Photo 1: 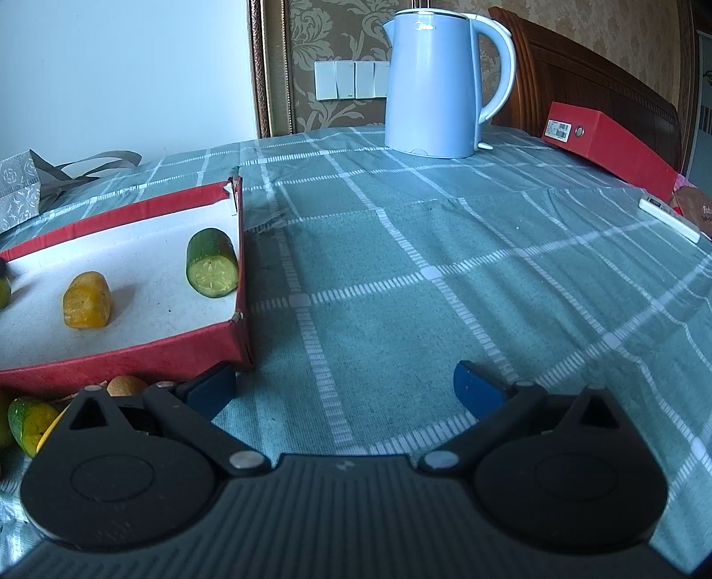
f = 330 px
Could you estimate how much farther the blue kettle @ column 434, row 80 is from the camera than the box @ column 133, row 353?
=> Behind the box @ column 133, row 353, at a greater camera distance, sits the blue kettle @ column 434, row 80, by 26.8 cm.
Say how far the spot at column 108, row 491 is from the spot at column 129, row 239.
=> Between the spot at column 108, row 491 and the spot at column 129, row 239, the distance is 29.2 cm.
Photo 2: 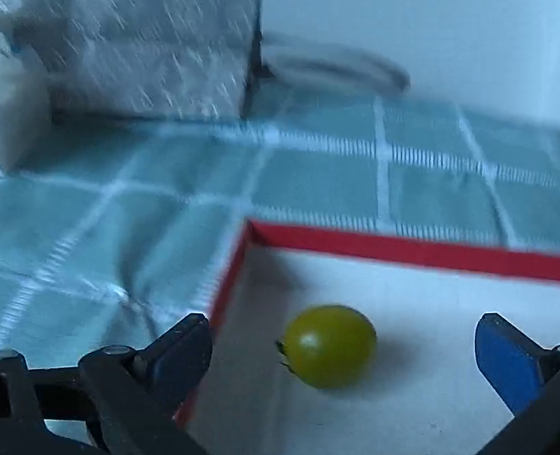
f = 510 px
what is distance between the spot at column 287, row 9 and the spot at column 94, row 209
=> The estimated distance from the spot at column 94, row 209 to the spot at column 287, row 9 is 45.7 cm.
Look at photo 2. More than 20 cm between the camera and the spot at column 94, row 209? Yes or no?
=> Yes.
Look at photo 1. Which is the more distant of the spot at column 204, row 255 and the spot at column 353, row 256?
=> When the spot at column 204, row 255 and the spot at column 353, row 256 are compared by camera distance, the farther is the spot at column 353, row 256.
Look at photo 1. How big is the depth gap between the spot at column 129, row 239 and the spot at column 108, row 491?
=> The depth of the spot at column 129, row 239 exceeds that of the spot at column 108, row 491 by 22.9 cm.
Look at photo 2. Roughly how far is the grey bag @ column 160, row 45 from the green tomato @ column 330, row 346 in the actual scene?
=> From the grey bag @ column 160, row 45 to the green tomato @ column 330, row 346 it is 32.1 cm.
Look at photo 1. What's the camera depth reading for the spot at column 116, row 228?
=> The camera sees the spot at column 116, row 228 at a depth of 26.4 cm.
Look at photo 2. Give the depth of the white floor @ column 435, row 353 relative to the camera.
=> The white floor @ column 435, row 353 lies at roughly 21.8 cm from the camera.
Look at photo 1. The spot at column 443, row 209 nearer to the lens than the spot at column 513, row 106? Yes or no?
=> Yes.
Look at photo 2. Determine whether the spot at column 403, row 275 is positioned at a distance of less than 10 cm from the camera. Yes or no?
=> No.
